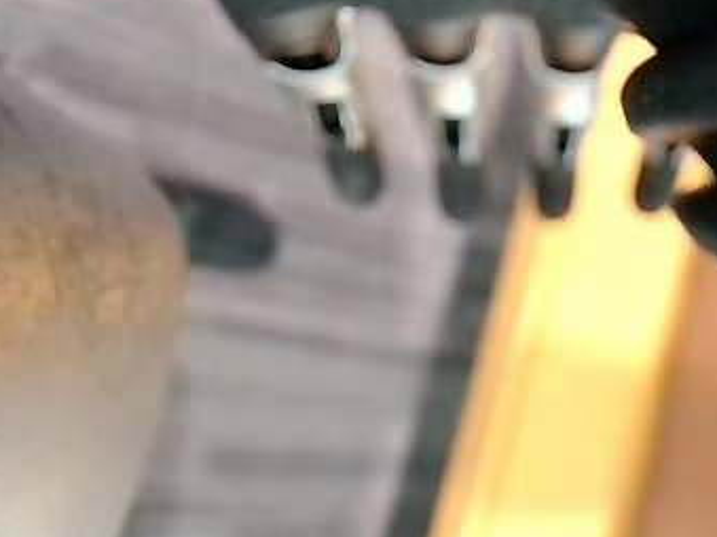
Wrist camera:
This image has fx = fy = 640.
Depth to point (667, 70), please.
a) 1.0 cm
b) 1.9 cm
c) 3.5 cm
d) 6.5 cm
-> d
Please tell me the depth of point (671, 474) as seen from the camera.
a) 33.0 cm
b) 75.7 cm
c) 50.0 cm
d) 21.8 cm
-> c
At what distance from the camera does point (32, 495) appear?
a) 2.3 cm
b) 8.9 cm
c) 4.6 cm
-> b
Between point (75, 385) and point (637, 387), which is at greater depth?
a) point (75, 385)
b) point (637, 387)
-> b
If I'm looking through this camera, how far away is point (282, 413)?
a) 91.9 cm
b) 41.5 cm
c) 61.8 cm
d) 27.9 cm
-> c
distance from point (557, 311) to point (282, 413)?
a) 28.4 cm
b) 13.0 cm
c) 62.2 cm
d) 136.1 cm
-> a
